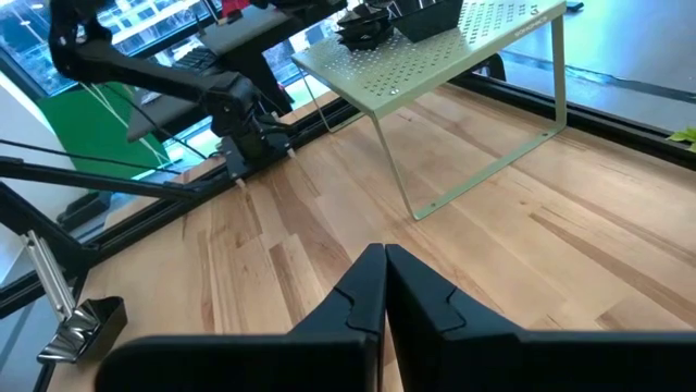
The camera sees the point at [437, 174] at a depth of 46.4 cm.
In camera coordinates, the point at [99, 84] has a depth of 57.5 cm.
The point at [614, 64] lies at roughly 195.7 cm from the camera.
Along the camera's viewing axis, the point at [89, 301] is 47.6 cm out.
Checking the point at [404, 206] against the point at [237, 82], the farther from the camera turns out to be the point at [237, 82].
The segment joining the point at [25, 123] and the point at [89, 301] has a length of 306.4 cm.
